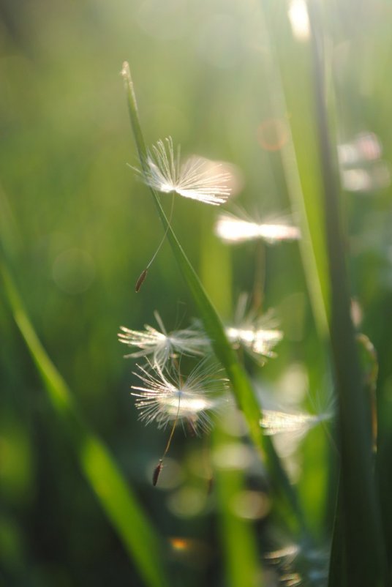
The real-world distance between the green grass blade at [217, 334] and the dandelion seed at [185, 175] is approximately 22 mm.
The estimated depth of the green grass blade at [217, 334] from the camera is 114 mm.
